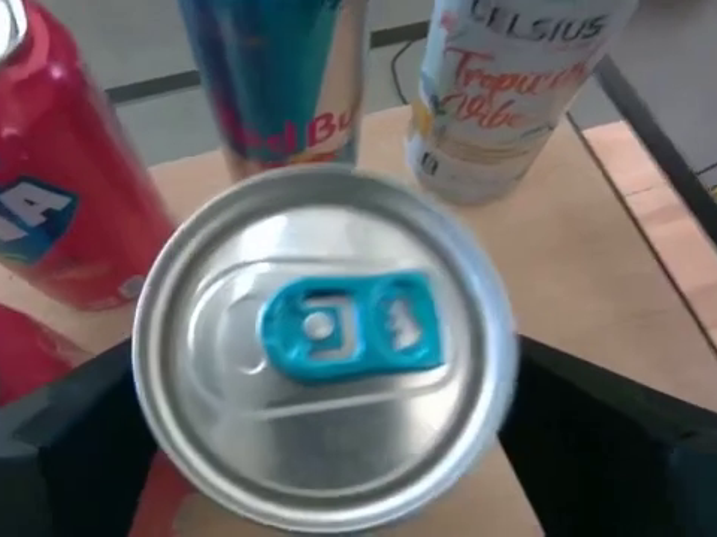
the Red Bull range from camera (centimetres) ... 13.2
Image vertical correction to aim the gripper at the Celsius ... up
left or right from the jaws to the Celsius ... right
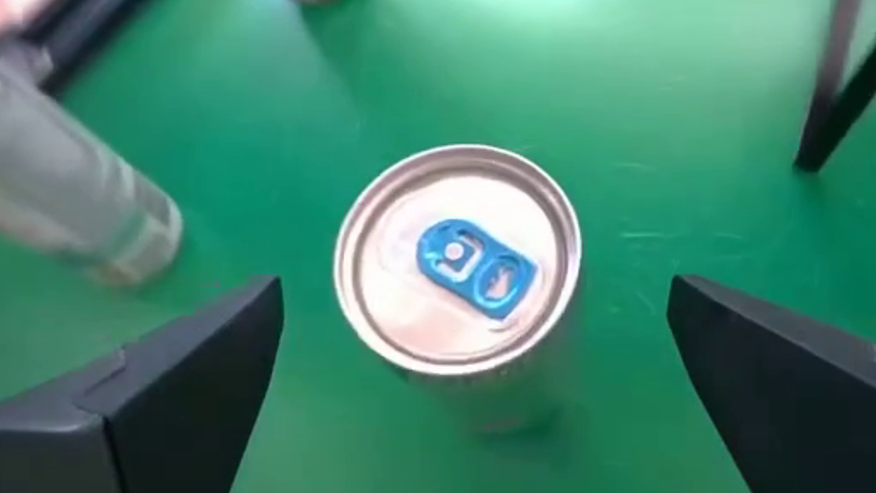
the dark shelf leg located at [875, 69] range from camera (centimetres) ... 19.0
Image vertical correction to aim the gripper at the dark shelf leg located at [875, 69] ... up
left or right from the jaws to the dark shelf leg located at [875, 69] ... right
